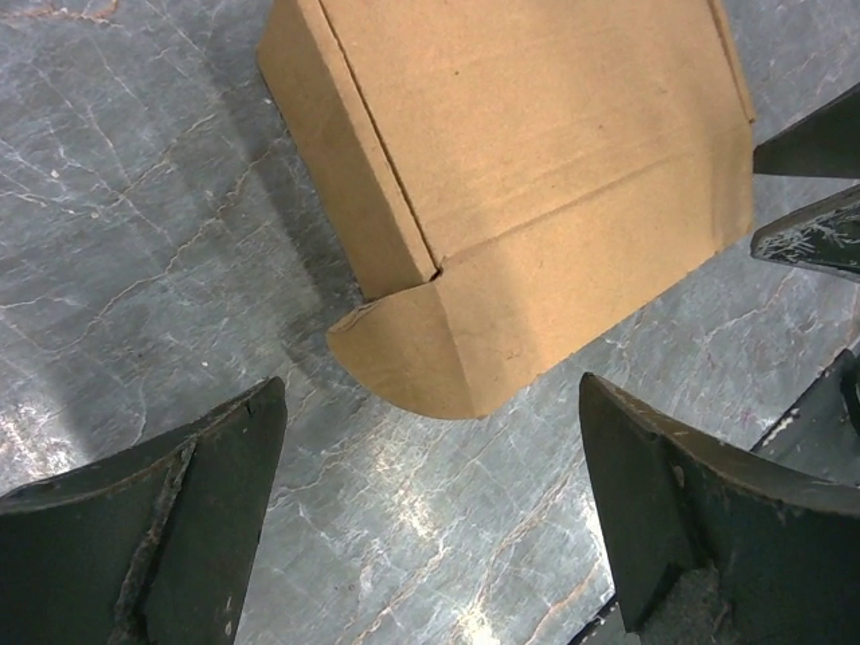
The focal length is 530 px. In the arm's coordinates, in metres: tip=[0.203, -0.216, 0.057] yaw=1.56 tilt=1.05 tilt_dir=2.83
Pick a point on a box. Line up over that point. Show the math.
Box: at (527, 164)
Where the gripper would land: (410, 391)
Error right in the picture ≈ 0.032 m
Error up in the picture ≈ 0.070 m
Picture right, in the arm's axes = (cos(yaw), sin(yaw)) = (cos(1.56), sin(1.56)) = (0.011, 1.000)
Picture up, in the arm's axes = (-sin(yaw), cos(yaw)) = (-1.000, 0.011)
Move = error right × picture right + error up × picture up = 0.032 × (0.011, 1.000) + 0.070 × (-1.000, 0.011) = (-0.070, 0.033) m
Goal = tip + move = (0.203, -0.216) + (-0.070, 0.033) = (0.133, -0.183) m
Distance to move = √((-0.070)² + 0.033²) = 0.077 m
Lined up before moving (within 0.02 m)? 0.077 ≥ 0.02, so no
